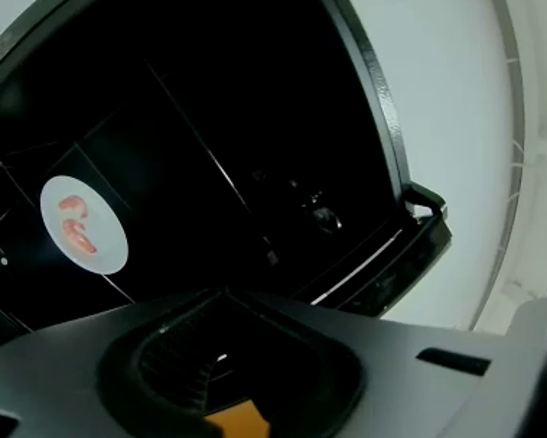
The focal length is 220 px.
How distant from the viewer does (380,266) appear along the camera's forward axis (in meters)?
0.24

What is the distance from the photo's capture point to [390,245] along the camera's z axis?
249mm

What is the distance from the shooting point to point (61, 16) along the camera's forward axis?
0.196 ft

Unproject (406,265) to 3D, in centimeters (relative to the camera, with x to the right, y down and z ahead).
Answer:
(15.0, 5.4, 23.9)

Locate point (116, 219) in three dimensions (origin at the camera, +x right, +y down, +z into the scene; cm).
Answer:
(-25.9, 0.8, 30.5)

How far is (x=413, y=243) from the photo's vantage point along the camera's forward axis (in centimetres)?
23.9

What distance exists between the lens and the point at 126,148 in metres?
0.36

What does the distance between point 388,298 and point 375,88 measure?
0.713 ft

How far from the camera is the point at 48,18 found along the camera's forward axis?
55 mm

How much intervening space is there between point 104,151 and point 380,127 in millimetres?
468

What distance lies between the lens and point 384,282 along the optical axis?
238 mm

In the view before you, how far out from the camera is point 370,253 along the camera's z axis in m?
0.25

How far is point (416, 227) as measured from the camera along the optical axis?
24.7cm

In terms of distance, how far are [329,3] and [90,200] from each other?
38.9 centimetres

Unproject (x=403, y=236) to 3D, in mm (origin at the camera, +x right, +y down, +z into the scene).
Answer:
(151, 23, 248)
